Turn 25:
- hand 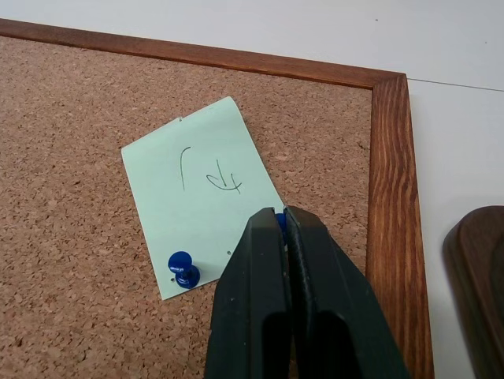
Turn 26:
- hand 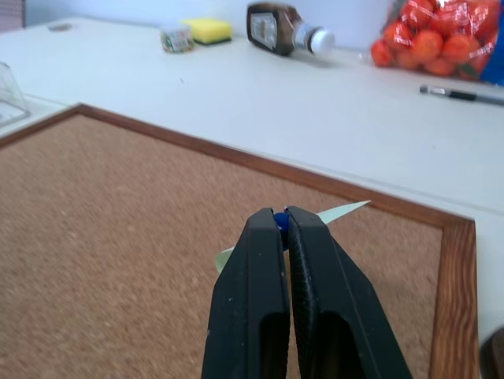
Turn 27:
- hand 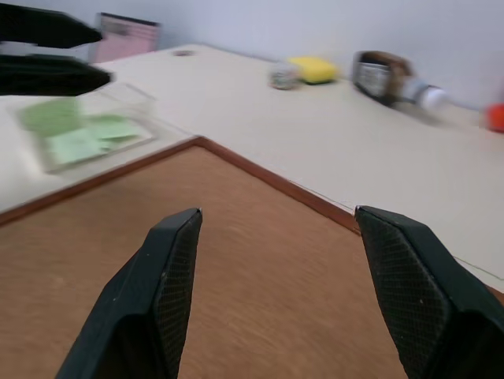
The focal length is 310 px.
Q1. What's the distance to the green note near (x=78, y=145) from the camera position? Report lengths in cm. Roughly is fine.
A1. ~38 centimetres.

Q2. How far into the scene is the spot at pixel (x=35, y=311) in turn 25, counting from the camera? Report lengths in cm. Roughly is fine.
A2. ~9 centimetres.

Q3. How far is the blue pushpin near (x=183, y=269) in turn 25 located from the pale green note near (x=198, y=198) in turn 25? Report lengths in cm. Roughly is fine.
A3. ~3 centimetres.

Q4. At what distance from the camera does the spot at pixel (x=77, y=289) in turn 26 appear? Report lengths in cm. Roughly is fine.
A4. ~16 centimetres.

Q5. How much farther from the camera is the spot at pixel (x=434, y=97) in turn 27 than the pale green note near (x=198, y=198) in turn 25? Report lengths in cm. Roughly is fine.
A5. 32 centimetres.

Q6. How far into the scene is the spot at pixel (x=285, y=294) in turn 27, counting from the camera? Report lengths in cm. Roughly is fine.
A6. ~21 centimetres.

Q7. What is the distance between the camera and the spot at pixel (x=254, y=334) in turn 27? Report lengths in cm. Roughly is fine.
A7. ~18 centimetres.

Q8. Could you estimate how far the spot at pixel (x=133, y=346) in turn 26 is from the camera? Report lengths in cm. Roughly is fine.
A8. ~14 centimetres.

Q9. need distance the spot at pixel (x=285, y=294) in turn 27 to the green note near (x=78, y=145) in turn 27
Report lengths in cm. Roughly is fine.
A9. ~32 centimetres.

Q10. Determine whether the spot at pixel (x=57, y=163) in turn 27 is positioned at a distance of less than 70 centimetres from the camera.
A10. Yes.

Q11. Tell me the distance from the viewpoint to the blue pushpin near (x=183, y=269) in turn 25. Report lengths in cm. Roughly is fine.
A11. ~9 centimetres.

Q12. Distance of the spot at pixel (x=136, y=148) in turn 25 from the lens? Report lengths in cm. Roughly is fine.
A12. ~13 centimetres.

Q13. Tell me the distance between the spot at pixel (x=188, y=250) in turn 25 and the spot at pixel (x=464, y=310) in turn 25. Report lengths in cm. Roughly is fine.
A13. ~9 centimetres.

